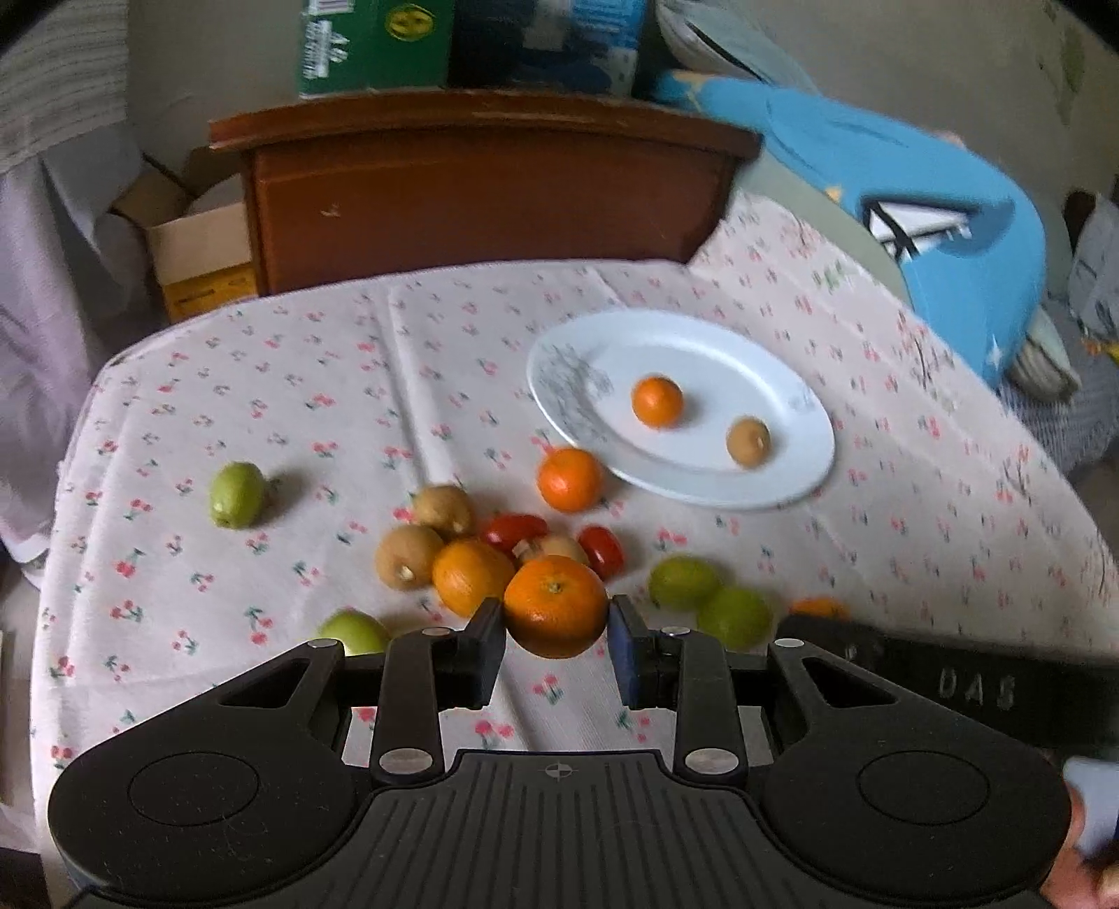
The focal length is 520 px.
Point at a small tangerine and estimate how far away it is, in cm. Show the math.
Pixel: (658, 401)
Edge pixels: (631, 402), (684, 402)
Size in pixels = 684 - 631 = 53 px
Actual size ≈ 3.1 cm
Depth = focal length * actual size / size in pixels = 520 * 3.1 / 53 = 30.4 cm
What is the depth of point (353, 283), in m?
0.391
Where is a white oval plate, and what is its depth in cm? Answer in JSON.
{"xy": [707, 350], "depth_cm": 37.7}
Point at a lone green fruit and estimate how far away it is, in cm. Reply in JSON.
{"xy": [238, 494], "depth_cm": 21.1}
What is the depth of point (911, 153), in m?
0.270
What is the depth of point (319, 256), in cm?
37.4
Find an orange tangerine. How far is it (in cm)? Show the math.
Pixel: (557, 605)
Edge pixels: (512, 578), (599, 636)
Size in pixels = sqrt((599 - 512)^2 + (636 - 578)^2) = 105 px
Actual size ≈ 3.0 cm
Depth = focal length * actual size / size in pixels = 520 * 3.0 / 105 = 14.9 cm
